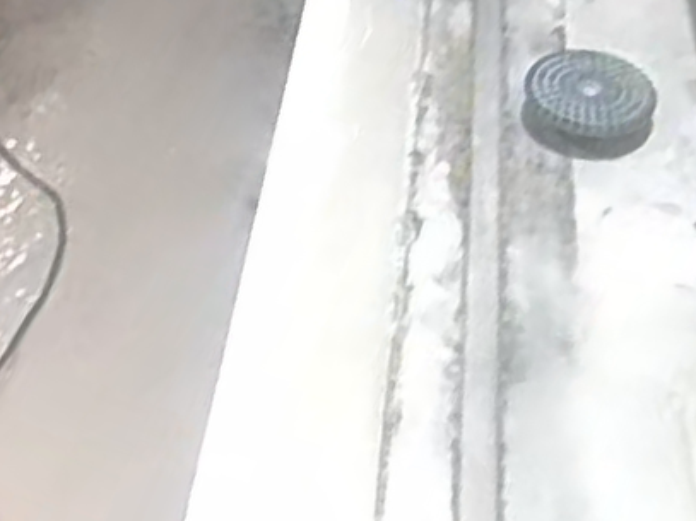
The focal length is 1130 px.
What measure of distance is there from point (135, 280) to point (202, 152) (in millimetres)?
218

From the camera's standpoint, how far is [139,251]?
163.7cm

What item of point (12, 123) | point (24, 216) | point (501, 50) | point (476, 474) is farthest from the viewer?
point (12, 123)

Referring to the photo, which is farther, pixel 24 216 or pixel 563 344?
pixel 24 216

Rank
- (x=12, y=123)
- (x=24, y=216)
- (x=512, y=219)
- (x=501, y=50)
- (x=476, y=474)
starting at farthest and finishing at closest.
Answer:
(x=12, y=123) → (x=24, y=216) → (x=501, y=50) → (x=512, y=219) → (x=476, y=474)

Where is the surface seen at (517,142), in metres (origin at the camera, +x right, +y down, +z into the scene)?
(0.104, -0.073, 0.692)

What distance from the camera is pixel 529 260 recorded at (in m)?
0.629

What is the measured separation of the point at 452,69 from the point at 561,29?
0.269 ft

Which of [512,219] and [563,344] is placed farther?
[512,219]

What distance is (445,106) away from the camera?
28.33 inches

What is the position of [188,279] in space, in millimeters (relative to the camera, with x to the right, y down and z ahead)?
(-227, 27, 1611)

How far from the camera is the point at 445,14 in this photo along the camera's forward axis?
0.782 metres

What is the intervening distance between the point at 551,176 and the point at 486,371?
5.88 inches

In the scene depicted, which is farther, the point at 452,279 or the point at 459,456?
the point at 452,279

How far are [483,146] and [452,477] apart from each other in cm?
24.3

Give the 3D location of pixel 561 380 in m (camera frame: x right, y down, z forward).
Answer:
(0.107, 0.060, 0.571)

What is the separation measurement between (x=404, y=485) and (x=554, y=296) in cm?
14.5

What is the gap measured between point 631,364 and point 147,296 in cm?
113.3

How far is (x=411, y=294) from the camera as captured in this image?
0.612m

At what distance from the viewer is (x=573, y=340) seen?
0.588 m

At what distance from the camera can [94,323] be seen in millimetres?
1640

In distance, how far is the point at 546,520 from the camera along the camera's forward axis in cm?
51.7

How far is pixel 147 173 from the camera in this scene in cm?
169.3
